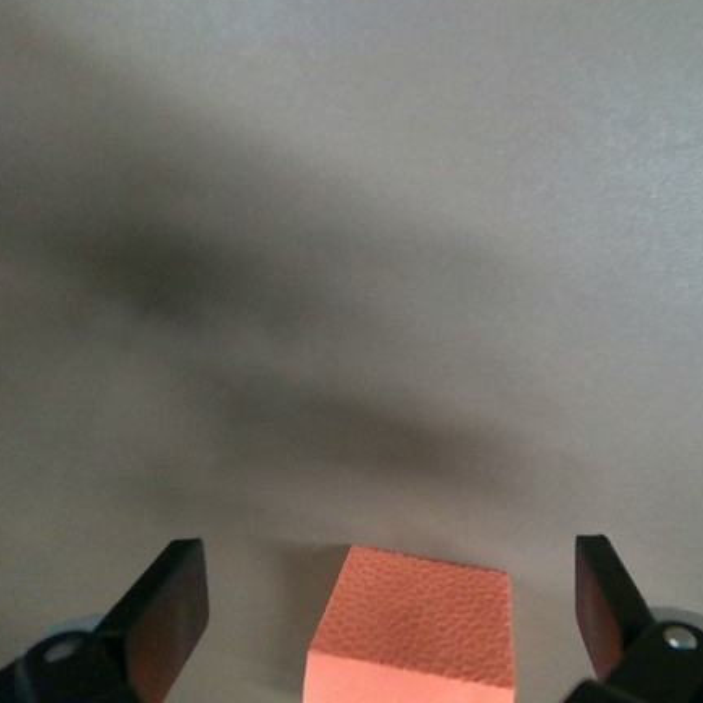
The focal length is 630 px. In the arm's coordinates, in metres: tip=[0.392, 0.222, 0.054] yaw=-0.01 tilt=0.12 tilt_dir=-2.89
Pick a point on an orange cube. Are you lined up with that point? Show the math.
Orange cube: pixel (413, 624)
Spot straight below the gripper: (419, 459)
Error right in the image ≈ 0.001 m
Error up in the image ≈ -0.039 m
Image right, in the arm's axes = (cos(yaw), sin(yaw)) = (cos(-0.01), sin(-0.01)) = (1.000, -0.010)
Image up, in the arm's axes = (-sin(yaw), cos(yaw)) = (0.010, 1.000)
Move = error right * image right + error up * image up = 0.001 * (1.000, -0.010) + (-0.039) * (0.010, 1.000) = (0.001, -0.039) m
New position = tip + move = (0.392, 0.222) + (0.001, -0.039) = (0.393, 0.183) m
Length of the move = sqrt(0.001^2 + (-0.039)^2) = 0.039 m
Lined up (within 0.02 m)? 0.039 >= 0.02, so no
